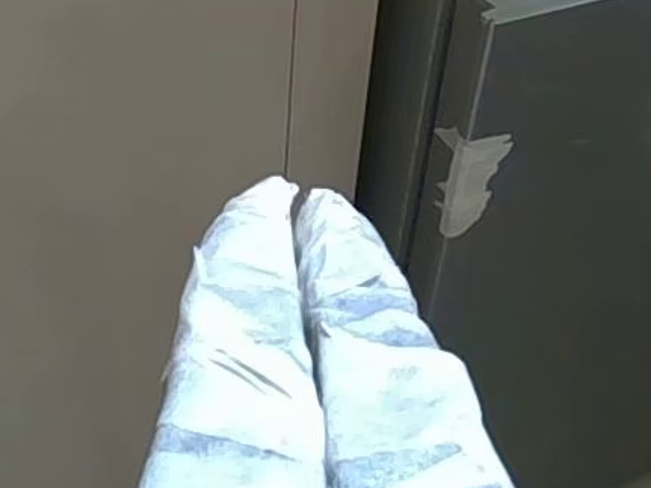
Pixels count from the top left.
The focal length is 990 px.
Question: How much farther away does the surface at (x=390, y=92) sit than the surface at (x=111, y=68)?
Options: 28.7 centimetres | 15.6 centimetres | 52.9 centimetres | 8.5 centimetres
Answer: 15.6 centimetres

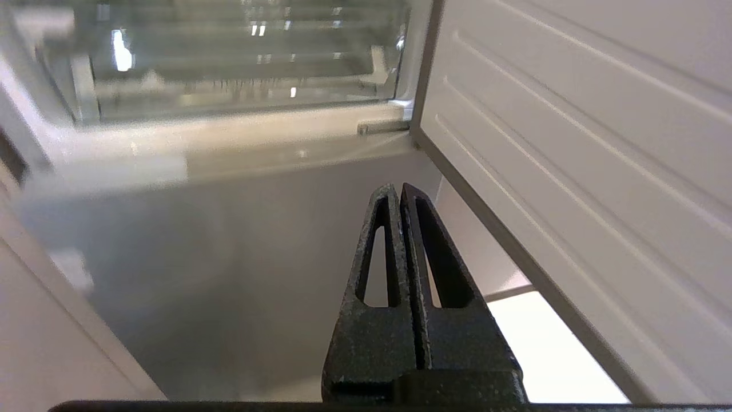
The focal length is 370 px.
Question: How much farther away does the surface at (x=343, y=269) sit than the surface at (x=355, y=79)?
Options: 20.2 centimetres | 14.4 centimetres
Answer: 20.2 centimetres

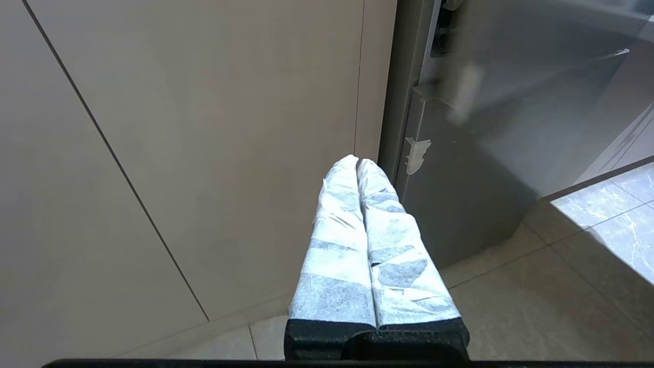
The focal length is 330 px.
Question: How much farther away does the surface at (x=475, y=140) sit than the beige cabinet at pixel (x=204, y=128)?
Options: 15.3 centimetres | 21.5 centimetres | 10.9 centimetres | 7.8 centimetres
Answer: 21.5 centimetres

